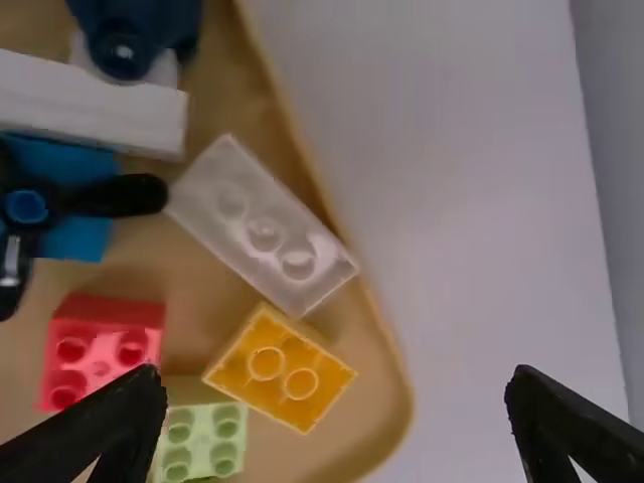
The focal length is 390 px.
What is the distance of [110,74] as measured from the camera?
0.090 metres

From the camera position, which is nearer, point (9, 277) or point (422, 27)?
point (9, 277)

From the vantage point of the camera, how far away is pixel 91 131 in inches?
3.60

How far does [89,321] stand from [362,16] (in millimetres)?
140

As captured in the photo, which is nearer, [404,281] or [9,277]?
[9,277]

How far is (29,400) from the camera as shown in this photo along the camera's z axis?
13.9cm

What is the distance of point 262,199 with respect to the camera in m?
0.131

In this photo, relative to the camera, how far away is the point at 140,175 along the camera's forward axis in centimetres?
11.4

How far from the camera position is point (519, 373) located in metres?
0.091

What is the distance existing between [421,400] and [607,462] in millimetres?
144

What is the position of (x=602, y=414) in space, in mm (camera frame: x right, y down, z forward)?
(48, 30, 68)

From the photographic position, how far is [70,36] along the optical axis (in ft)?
0.380

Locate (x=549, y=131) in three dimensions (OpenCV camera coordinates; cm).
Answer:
(10.2, -5.3, 18.2)

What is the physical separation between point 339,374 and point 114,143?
0.109 m

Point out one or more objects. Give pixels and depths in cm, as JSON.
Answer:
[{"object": "pink-red block", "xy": [100, 348], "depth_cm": 12.1}]

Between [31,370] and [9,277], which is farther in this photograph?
[31,370]

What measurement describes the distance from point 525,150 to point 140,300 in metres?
0.176

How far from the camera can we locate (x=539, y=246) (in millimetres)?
197
